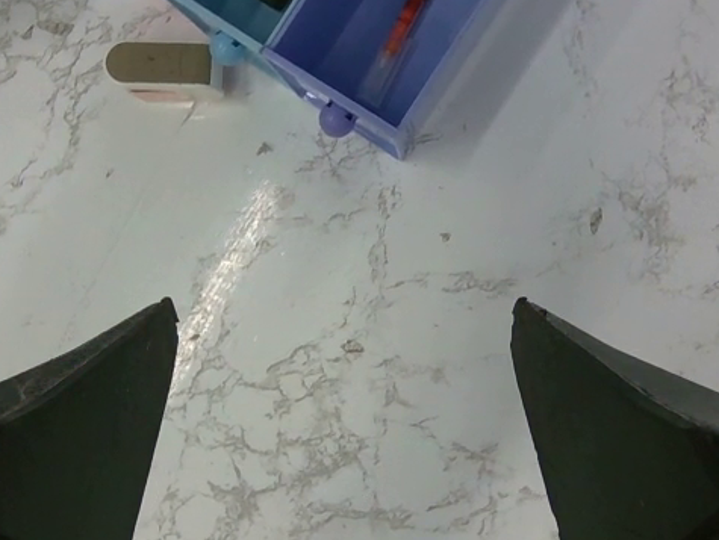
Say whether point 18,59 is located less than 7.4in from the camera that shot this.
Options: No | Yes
No
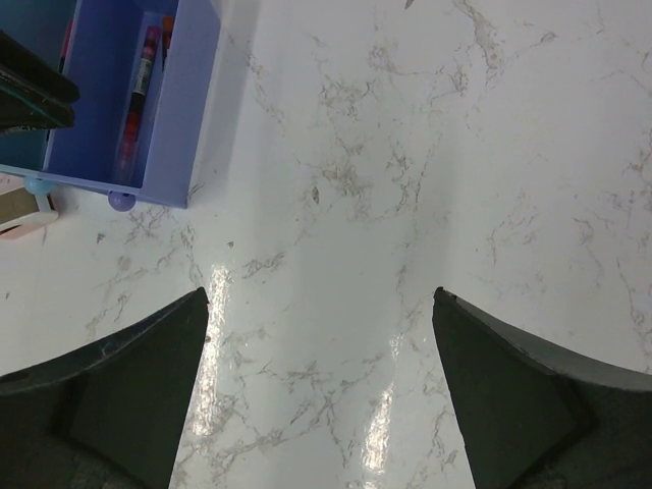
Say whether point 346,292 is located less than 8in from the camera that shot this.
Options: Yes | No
No
